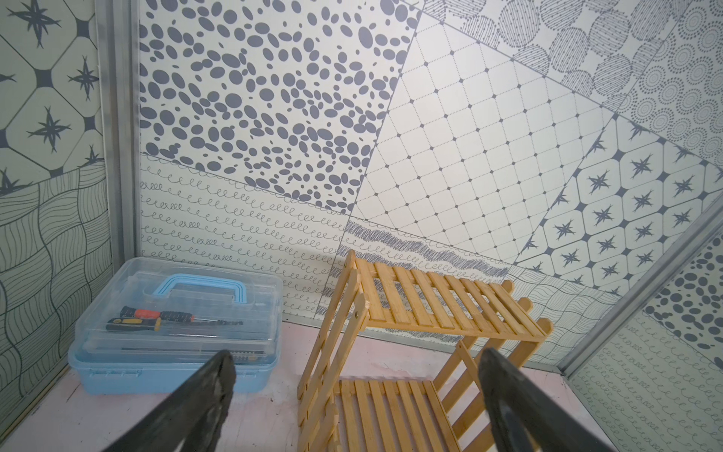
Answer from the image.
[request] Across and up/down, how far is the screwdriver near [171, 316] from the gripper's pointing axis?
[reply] 288mm left / 214mm down
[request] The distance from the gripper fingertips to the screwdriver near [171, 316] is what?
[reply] 424mm
